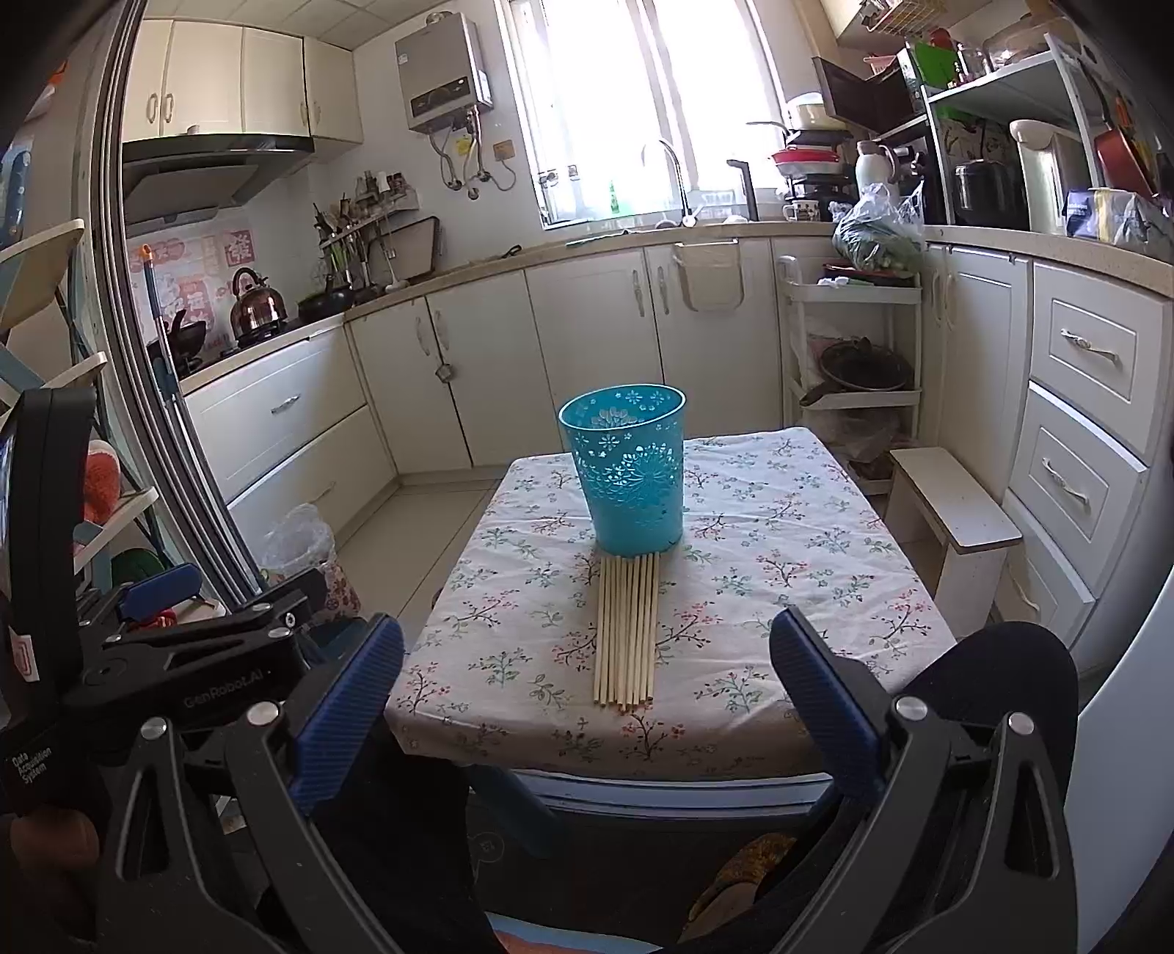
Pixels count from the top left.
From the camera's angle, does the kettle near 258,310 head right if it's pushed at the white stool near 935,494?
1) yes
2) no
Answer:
1)
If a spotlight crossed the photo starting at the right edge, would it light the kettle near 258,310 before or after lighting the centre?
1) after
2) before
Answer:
1)
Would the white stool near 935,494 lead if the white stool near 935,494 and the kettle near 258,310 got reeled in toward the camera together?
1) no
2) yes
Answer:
2)
